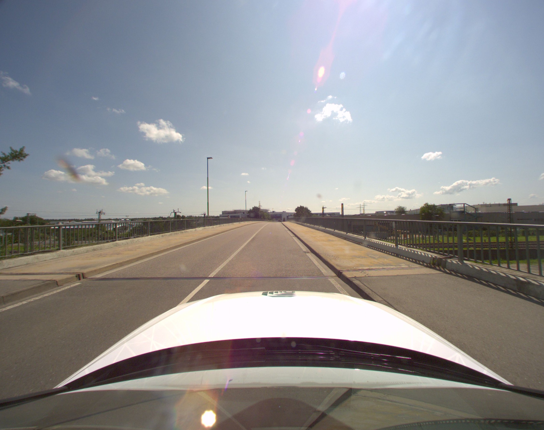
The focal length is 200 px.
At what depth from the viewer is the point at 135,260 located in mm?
7114

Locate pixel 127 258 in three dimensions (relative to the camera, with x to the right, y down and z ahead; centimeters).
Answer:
(-496, 147, 680)

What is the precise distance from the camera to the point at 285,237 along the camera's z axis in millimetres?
14164

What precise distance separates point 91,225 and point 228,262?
6.46 meters

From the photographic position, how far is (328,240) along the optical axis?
10.9 meters

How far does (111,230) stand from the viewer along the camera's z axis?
965 cm

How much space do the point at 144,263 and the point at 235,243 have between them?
524 centimetres

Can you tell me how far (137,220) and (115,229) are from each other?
1572 mm

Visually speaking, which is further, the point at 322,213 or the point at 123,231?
the point at 322,213

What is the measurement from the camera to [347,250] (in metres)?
7.84

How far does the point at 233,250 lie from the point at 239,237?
4.98 meters

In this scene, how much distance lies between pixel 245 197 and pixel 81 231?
156 ft

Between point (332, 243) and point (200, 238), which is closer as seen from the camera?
point (332, 243)

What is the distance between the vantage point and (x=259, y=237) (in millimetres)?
14529

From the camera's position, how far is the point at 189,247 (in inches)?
394

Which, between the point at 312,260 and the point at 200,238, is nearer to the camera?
the point at 312,260

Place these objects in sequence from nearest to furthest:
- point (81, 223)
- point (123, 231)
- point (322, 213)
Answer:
1. point (81, 223)
2. point (123, 231)
3. point (322, 213)

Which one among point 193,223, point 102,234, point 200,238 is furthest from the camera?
point 193,223

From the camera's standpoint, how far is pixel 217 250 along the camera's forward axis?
29.4 ft

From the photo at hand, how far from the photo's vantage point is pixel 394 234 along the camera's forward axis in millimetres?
7278

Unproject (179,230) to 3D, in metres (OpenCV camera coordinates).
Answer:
(-7.80, 1.31, 16.50)

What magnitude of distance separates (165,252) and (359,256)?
25.2ft

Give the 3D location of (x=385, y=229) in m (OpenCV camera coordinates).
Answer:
(4.23, 0.59, 7.88)
